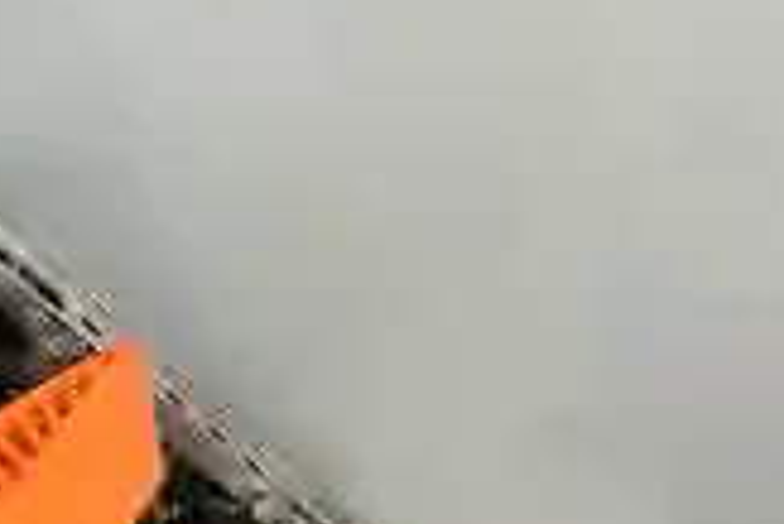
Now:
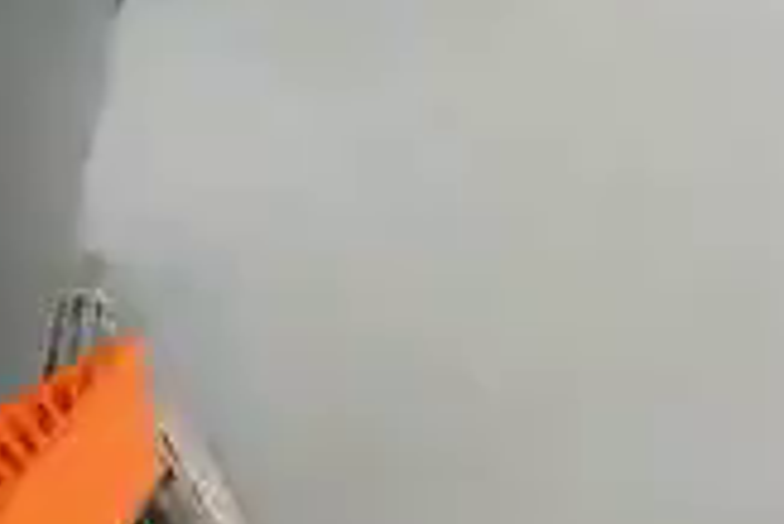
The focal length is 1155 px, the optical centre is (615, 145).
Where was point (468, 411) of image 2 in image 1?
[403, 232]
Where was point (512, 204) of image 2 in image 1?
[394, 21]
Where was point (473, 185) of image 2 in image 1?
[346, 9]
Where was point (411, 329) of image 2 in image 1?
[320, 165]
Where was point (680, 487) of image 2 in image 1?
[642, 266]
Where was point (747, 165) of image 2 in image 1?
out of view
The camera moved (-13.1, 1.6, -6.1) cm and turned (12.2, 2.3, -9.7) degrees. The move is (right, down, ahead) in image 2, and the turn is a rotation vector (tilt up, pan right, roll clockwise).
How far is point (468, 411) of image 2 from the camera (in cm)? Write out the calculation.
In image 1: (403, 232)
Lens distortion: small
Corrected for the turn = (403, 232) rotated by (-12.2, -2.3, 9.7) degrees = (312, 444)
Parallax in x = 312 − 468 = -156 px
Pixels from centre = 312 − 615 = -303 px
Depth = (focal length × move right − pixels from centre × move ahead) / parallax = (1155 × (-13.1) − (-303) × (-6.1)) / (-156) = (-15130.5 − 1848.3) / (-156) = -16978.8 / (-156) = 108.8 cm
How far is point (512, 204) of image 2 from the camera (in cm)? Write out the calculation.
In image 1: (394, 21)
Lens distortion: small
Corrected for the turn = (394, 21) rotated by (-12.2, -2.3, 9.7) degrees = (350, 227)
Parallax in x = 350 − 512 = -162 px
Pixels from centre = 350 − 615 = -265 px
Depth = (focal length × move right − pixels from centre × move ahead) / parallax = (1155 × (-13.1) − (-265) × (-6.1)) / (-162) = (-15130.5 − 1616.5) / (-162) = -16747 / (-162) = 103.4 cm
